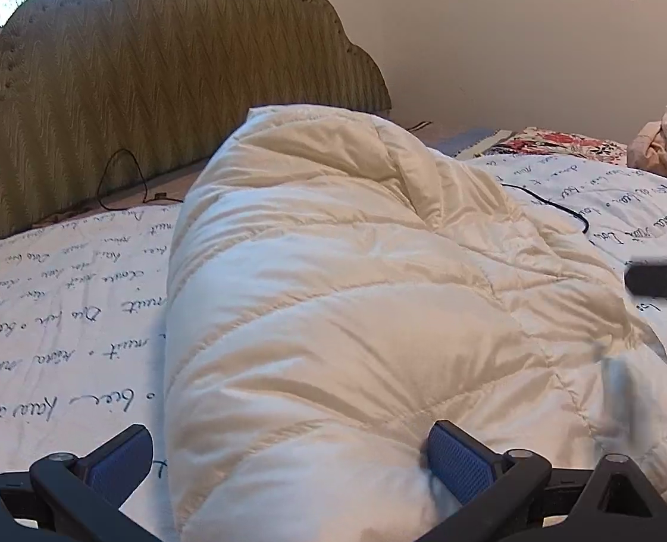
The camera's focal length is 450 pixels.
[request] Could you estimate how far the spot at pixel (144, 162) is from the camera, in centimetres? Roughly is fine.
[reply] Maybe 106cm.
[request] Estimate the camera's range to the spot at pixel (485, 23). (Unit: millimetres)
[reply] Its depth is about 1762mm.
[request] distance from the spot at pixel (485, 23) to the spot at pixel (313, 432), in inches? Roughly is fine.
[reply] That's roughly 85in.
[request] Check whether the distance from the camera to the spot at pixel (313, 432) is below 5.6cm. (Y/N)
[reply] N
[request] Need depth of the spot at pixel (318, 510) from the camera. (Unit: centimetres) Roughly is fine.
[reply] I'd estimate 10cm.
